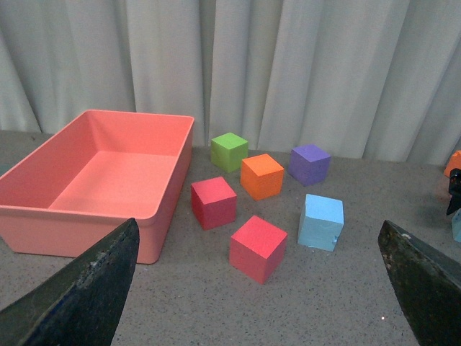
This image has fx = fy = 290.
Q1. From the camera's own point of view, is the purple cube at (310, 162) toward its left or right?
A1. right

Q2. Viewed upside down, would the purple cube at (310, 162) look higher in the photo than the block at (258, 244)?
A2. no

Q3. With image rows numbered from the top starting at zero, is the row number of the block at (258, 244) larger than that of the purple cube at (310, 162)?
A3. yes

